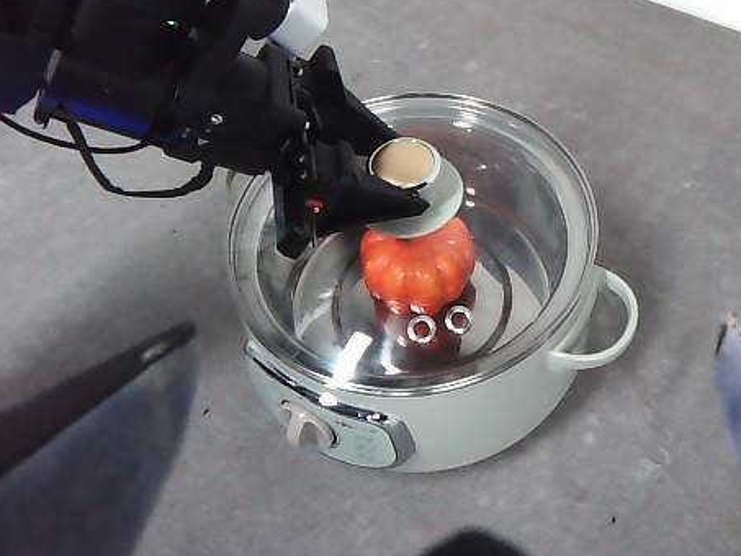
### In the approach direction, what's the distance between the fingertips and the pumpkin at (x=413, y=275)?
32.9 cm

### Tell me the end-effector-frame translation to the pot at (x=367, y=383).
left: 5.2 cm, then down: 17.3 cm, then forward: 23.3 cm

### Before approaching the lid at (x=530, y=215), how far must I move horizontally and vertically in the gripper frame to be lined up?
right: 5.2 cm, then down: 13.5 cm

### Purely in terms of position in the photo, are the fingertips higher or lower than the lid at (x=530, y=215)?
lower

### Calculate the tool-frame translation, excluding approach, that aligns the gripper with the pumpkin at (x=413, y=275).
left: 3.2 cm, then down: 15.4 cm

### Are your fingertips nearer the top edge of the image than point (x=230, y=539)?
yes

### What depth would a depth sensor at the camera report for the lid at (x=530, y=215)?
54.5 cm

